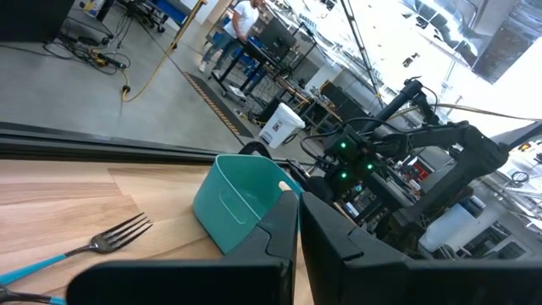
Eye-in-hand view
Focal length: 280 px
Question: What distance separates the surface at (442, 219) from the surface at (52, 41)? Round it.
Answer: Looks like 3.0 m.

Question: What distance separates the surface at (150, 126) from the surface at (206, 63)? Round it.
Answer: Looks like 3.0 m.

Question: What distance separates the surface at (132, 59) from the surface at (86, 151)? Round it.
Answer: Looks like 3.3 m.

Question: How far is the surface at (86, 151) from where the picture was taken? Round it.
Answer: About 0.3 m.

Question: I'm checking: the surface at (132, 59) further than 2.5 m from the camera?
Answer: Yes.

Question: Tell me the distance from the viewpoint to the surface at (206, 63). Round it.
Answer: It's about 4.9 m away.

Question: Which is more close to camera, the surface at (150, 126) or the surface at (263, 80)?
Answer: The surface at (150, 126), by the look of it.

